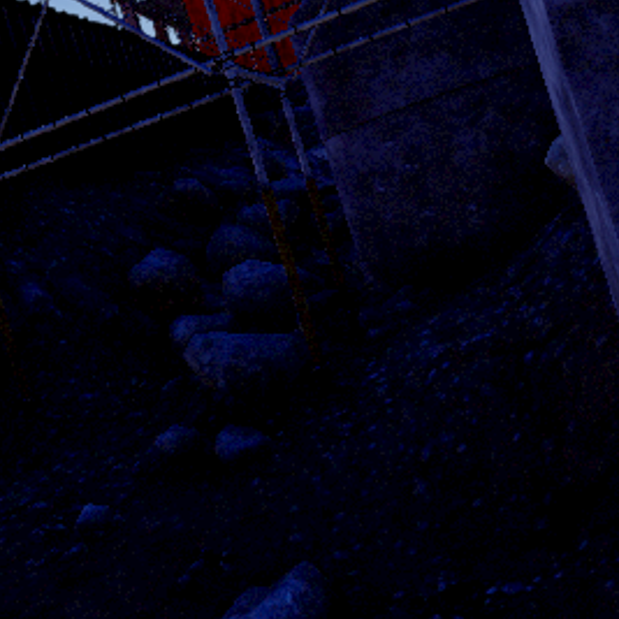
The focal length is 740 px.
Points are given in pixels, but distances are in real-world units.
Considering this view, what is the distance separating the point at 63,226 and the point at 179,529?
27.7 feet

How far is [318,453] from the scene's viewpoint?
5241 millimetres

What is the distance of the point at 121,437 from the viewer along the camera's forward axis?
7630mm

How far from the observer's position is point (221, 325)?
8.91 m

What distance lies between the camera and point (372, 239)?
8468mm

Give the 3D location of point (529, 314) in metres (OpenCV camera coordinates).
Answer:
(1.37, 0.00, 5.03)

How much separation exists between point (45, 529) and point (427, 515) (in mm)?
3110

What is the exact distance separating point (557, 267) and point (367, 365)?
1.71 metres

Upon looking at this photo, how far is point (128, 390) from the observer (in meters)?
8.94

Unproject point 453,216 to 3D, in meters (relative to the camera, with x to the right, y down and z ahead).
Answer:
(1.40, -0.97, 7.66)

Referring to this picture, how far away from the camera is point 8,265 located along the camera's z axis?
427 inches

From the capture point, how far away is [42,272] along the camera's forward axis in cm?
1100

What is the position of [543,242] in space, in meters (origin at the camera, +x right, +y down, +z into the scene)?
(1.73, -0.55, 5.93)

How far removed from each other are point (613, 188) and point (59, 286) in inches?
400

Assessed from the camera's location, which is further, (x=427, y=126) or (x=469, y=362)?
(x=427, y=126)

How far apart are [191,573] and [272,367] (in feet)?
8.50

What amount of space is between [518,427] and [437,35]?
14.4 ft

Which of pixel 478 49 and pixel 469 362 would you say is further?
pixel 478 49

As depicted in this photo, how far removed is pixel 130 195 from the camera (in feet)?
48.8

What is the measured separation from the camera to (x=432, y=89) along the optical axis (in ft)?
24.3
